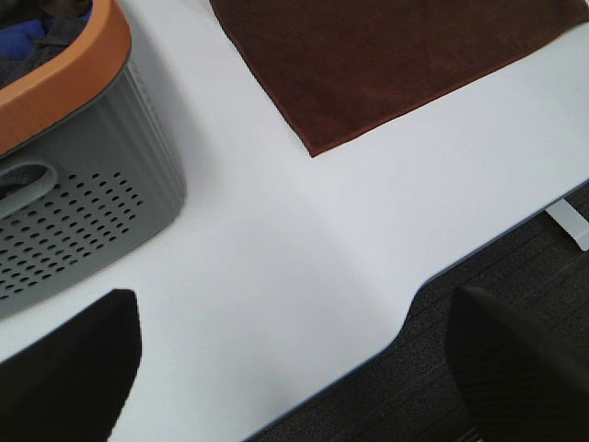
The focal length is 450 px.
Query: How far do the fingertips need to slide left or right to match up with the dark brown towel at pixel [344, 66]?
1. right 0.057m 2. left 0.057m
Result: 1. right 0.057m
Query: How much do I need to move up or down, in my own frame, to center the gripper on the blue cloth at pixel [17, 37]?
1. up 0.064m 2. down 0.064m
Result: 1. up 0.064m
Query: The gripper must shift which way to line up with the blue cloth at pixel [17, 37], left or right?
1. right 2. left
Result: 2. left
Query: Ignoring left-right and up-down, how far ahead of the fingers along the gripper's pointing direction is the dark brown towel at pixel [344, 66]?
1. 0.739m 2. 0.367m
Result: 2. 0.367m
